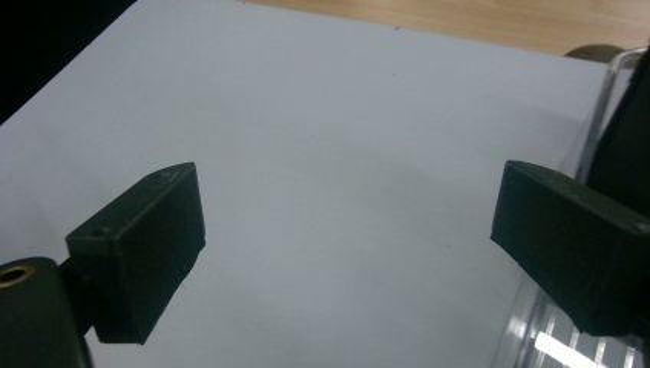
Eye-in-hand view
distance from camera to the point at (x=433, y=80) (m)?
0.253 m

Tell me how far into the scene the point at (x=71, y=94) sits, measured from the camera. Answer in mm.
416 mm

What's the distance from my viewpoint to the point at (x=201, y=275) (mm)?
231 mm

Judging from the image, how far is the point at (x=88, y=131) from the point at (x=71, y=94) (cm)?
9.8 cm

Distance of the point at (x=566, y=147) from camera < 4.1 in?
no

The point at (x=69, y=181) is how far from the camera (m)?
0.328 m

